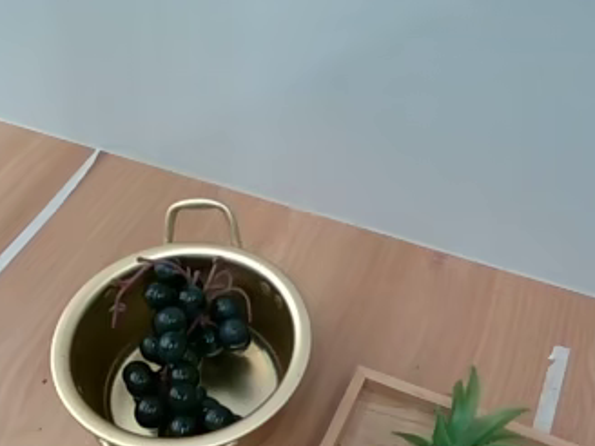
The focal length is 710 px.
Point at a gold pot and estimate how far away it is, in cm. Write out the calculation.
Position in the image: (254, 381)
Opposite edges: (84, 427), (275, 267)
Span in pixels = √((275 − 84)² + (427 − 267)²) = 249 px
Physical span ≈ 16.3 cm
Depth = focal length × physical span / span in pixels = 710 × 16.3 / 249 = 46.5 cm
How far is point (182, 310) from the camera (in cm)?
47.0
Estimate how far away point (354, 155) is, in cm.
55.2
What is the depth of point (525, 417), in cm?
48.9
